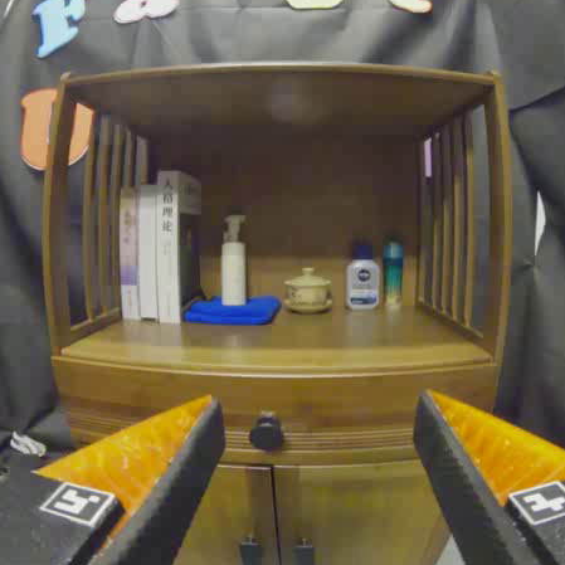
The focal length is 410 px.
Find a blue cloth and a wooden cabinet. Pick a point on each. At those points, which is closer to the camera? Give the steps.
Blue cloth: at (234, 312), depth ≈ 61.9 cm
Wooden cabinet: at (273, 374), depth ≈ 41.8 cm
Comparison: 41.8 < 61.9
Answer: wooden cabinet
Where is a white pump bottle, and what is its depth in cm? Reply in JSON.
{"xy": [234, 259], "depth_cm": 70.8}
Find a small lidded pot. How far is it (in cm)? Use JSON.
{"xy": [307, 292], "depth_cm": 69.0}
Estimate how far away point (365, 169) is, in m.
0.77
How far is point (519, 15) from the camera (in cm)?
90.1
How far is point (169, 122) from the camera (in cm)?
61.9
